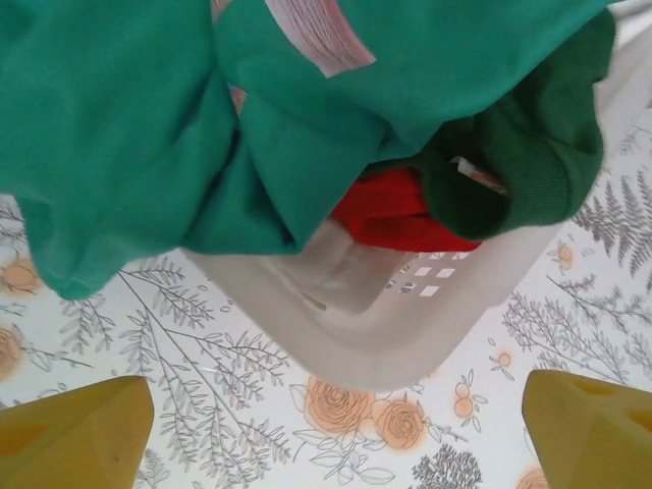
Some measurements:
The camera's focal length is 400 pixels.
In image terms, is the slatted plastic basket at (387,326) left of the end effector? No
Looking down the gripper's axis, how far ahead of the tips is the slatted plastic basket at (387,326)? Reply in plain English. Depth-wise, along the approach, the slatted plastic basket at (387,326) lies in front of the fingers by 4.4 centimeters.
